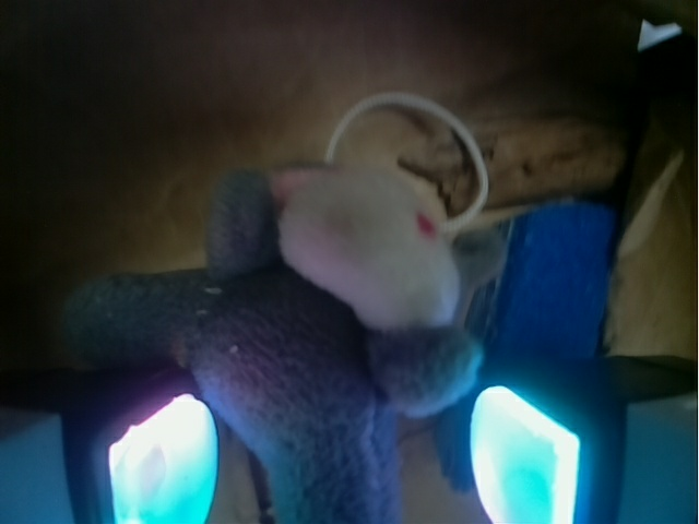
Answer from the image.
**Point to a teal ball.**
I can't find the teal ball in this picture.

**Give a pixel on the blue block, and its distance along the optical axis in cm.**
(563, 274), 8.0 cm

